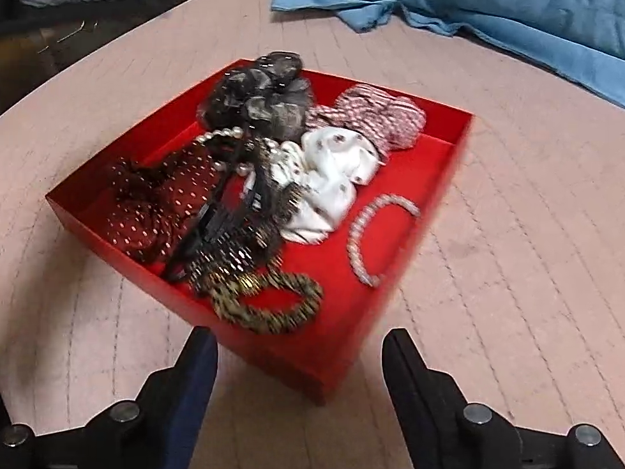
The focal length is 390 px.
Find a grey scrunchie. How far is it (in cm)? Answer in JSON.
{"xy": [261, 94], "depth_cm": 29.5}
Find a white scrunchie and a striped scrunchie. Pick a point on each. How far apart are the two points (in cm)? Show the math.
White scrunchie: pixel (331, 170), depth ≈ 21.3 cm
Striped scrunchie: pixel (382, 113), depth ≈ 29.1 cm
Offset in the image plane ≈ 7.6 cm
Depth offset = 29.1 − 21.3 = 7.8 cm
Distance = √(offset in the image plane² + depth offset²) = √(7.6² + 7.8²) = 10.9 cm
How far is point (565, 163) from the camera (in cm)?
27.7
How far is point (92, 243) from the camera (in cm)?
23.1
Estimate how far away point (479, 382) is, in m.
0.173
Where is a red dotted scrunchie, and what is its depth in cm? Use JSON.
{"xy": [152, 209], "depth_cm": 23.7}
